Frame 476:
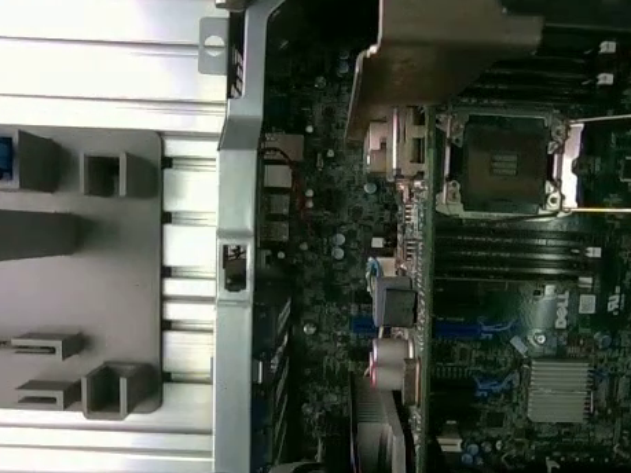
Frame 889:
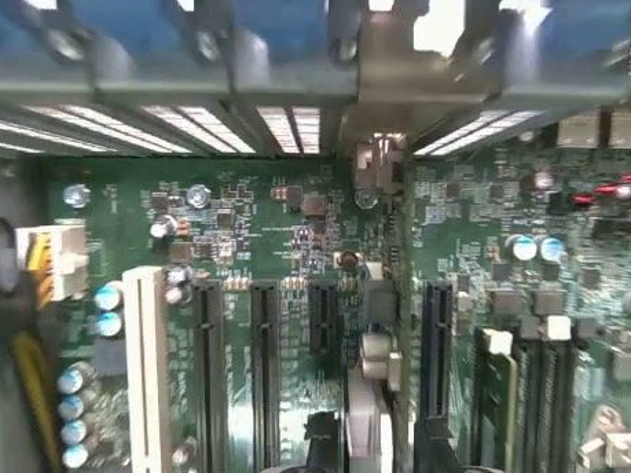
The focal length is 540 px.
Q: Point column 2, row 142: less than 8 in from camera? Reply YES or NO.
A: YES
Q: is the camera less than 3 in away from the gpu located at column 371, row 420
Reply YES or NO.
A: NO
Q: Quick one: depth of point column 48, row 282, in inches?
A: Point column 48, row 282 is at a depth of 6.6 in.
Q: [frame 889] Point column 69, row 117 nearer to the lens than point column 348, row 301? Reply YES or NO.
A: YES
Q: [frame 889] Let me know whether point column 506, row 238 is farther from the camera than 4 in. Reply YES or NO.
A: YES
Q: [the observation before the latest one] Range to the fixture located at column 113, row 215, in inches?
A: The depth at the fixture located at column 113, row 215 is 15.7 in.
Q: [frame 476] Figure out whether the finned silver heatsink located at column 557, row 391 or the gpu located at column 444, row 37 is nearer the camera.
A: Looking at the gpu located at column 444, row 37 and the finned silver heatsink located at column 557, row 391, what sits nearer the lens is the gpu.
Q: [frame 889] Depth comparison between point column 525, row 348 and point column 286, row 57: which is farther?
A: Of the two, point column 525, row 348 and point column 286, row 57, the farther is point column 525, row 348.
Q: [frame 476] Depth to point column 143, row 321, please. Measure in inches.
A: The depth at point column 143, row 321 is 15.8 in.
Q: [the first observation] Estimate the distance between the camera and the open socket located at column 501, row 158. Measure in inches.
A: The open socket located at column 501, row 158 lies at roughly 14.6 in from the camera.
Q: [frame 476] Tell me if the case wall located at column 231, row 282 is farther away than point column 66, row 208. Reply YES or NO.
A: NO
